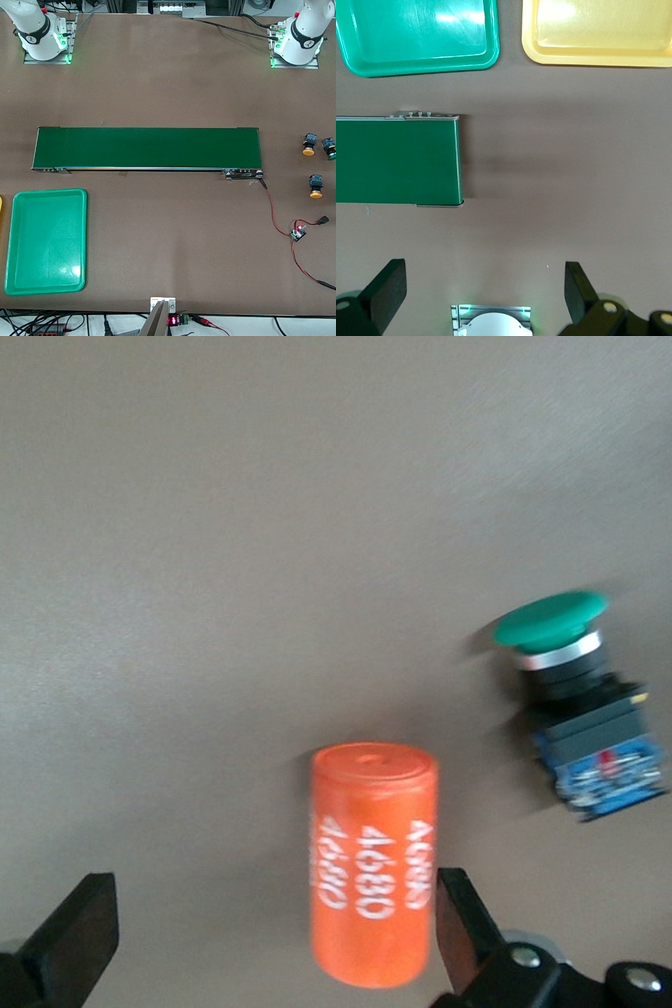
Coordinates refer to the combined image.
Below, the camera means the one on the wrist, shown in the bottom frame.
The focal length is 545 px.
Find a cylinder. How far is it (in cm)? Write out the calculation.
Position in the image: (374, 883)
Edge pixels: (311, 865), (434, 865)
Size in pixels = 434 − 311 = 123 px
True size ≈ 4.5 cm
Depth = focal length × true size ÷ size in pixels = 545 × 4.5 ÷ 123 = 19.9 cm
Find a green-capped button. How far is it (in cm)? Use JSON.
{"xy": [575, 703], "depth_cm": 19.6}
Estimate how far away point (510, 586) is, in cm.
21.0
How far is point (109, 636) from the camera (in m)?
0.226
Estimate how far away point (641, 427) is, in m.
0.197
